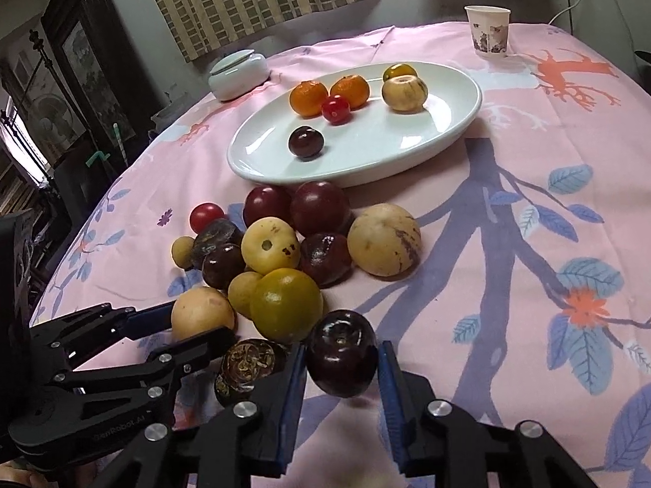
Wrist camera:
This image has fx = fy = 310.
Were the tomato near (x=207, y=212) exchanged with an item placed at the very middle of the picture, in which direction, left or right, would the tomato near (x=207, y=212) be carried?
Right

Say the tomato near (x=207, y=212) is blown leftward. Does it drift toward the edge or the middle of the image?
The edge

Measuring distance in pixels from the image's bottom edge, which of the small yellow fruit near (x=240, y=291) or the tomato near (x=207, y=212) is farther?
The tomato

Which way could the small yellow fruit near (x=240, y=291) slide in the image and risk hitting the tan speckled fruit near (x=385, y=241), right or left?
Right

